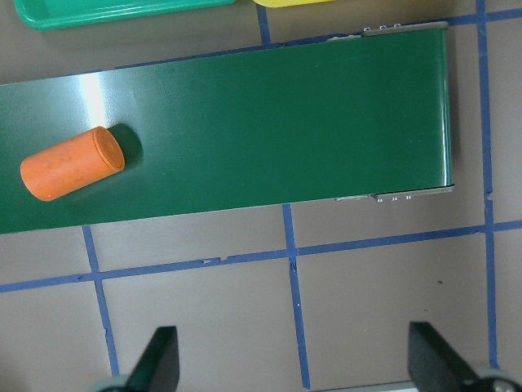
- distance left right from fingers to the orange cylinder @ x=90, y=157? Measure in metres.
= left by 0.174
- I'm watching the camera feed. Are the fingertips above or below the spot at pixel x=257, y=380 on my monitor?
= above
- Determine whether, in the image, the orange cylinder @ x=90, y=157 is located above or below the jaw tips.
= above
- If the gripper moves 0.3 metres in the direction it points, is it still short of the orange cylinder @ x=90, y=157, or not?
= no
